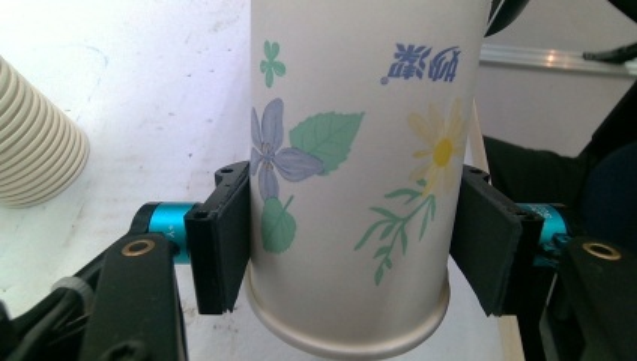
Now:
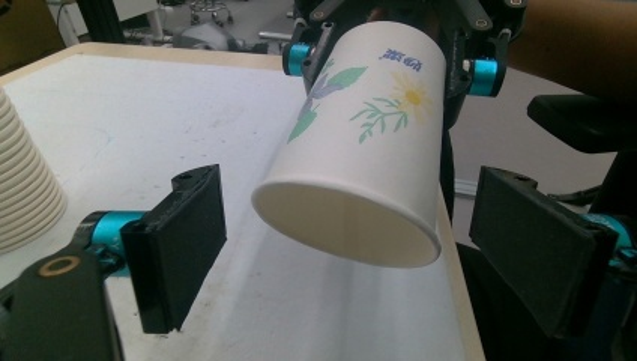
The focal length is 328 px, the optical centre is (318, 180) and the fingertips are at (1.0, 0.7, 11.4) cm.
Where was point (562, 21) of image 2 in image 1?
out of view
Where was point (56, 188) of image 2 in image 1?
[73, 130]
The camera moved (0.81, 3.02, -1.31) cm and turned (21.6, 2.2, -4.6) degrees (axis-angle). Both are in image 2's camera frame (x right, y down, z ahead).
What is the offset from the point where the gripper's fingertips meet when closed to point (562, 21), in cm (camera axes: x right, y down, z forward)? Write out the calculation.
In image 1: out of view, so can't triangulate
Depth ≈ 25.5 cm
Right of the camera ≈ 19.2 cm
Down from the camera ≈ -12.5 cm
From the fingertips = (right, down, depth) - fingertips = (19.2, -12.5, 25.5) - (1.0, 0.7, 11.4) = (18.2, -13.2, 14.1) cm
Between the fingers? no
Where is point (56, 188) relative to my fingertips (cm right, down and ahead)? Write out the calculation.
In image 1: (73, 130)
Lens distortion: small
Without the rotation = (73, 130) rotated by (-21.6, -2.2, 4.6) degrees = (52, 235)
Shift in y = 235 - 188 = 47 px
Pixels from centre = 235 - 180 = 55 px
Depth = (focal length · move down - pixels from centre · move ahead) / shift = (328 · 3.02 - 55 · (-1.31)) / 47 = (990.56 - (-72.05)) / 47 = 1062.61 / 47 = 22.6 cm
Right of the camera ≈ -18.3 cm
Down from the camera ≈ 0.6 cm
From the fingertips = (right, down, depth) - fingertips = (-18.3, 0.6, 22.6) - (1.0, 0.7, 11.4) = (-19.3, -0.1, 11.2) cm
Between the fingers? no
